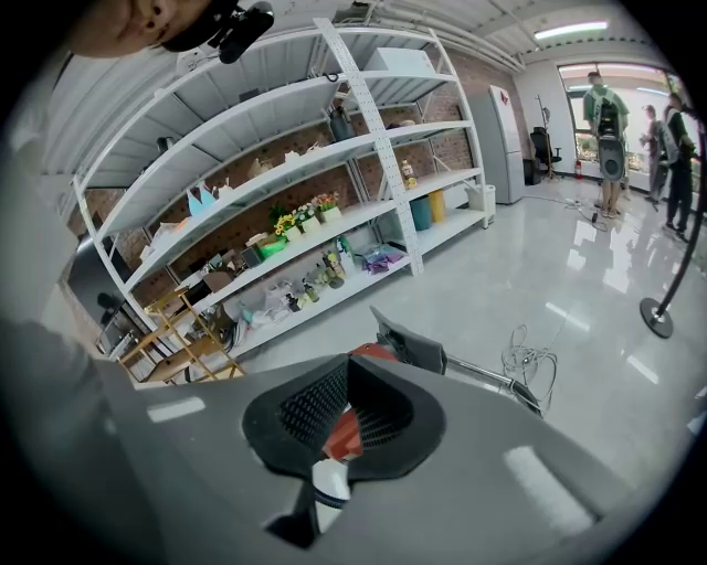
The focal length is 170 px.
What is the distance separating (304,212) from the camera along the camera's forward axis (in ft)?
3.402

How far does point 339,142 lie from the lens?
72.3 cm

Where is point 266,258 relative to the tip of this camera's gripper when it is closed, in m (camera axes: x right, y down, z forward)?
(-0.517, -0.194, 0.831)

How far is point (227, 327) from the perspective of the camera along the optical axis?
3.915 ft

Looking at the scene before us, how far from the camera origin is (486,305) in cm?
80.2

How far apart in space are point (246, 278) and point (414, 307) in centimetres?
102.2

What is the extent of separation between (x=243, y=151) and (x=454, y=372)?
196.4cm

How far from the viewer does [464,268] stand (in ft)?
3.612

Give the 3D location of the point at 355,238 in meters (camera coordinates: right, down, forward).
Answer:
(0.016, -0.425, 1.609)

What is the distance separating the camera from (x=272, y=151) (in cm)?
109.4

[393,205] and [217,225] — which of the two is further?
[217,225]

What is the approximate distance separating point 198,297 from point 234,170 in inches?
41.44

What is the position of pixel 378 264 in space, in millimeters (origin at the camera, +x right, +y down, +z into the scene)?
(174, -124, 1152)

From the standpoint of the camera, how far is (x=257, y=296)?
1456 mm

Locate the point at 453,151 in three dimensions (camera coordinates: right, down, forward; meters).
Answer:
(1.279, -1.670, 1.624)

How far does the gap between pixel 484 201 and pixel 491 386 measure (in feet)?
5.111

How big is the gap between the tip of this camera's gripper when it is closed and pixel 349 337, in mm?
965

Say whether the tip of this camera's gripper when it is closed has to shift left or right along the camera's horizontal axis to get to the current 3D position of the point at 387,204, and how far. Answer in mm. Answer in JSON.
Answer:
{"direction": "right", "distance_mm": 216}

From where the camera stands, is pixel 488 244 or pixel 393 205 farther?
pixel 488 244

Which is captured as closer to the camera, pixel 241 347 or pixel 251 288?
pixel 241 347

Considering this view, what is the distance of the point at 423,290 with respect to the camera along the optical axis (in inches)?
43.20

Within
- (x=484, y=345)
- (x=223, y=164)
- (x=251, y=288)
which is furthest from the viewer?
(x=251, y=288)

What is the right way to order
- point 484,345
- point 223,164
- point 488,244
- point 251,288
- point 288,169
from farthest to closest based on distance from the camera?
point 251,288 → point 488,244 → point 223,164 → point 288,169 → point 484,345

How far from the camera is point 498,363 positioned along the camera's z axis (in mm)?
550

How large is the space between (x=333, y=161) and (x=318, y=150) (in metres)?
0.397

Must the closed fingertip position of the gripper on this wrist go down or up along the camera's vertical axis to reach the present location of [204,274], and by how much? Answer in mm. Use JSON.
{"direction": "up", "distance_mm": 96}

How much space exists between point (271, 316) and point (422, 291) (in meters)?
1.072
